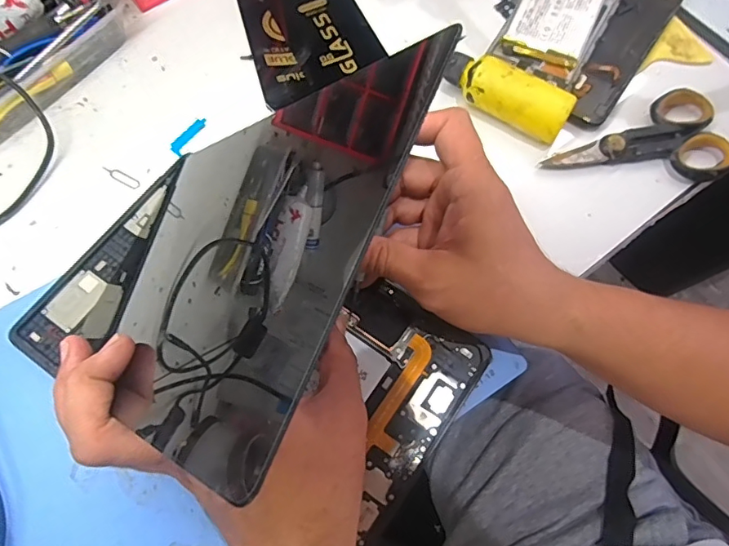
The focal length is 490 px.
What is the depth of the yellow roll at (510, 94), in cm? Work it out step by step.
Edges: (463, 72), (565, 123)
Real size ≈ 8.4 cm
Apparent size = √((565 − 463)² + (123 − 72)²) = 114 px
Distance = focal length × real size / apparent size = 490 × 8.4 / 114 = 36.1 cm
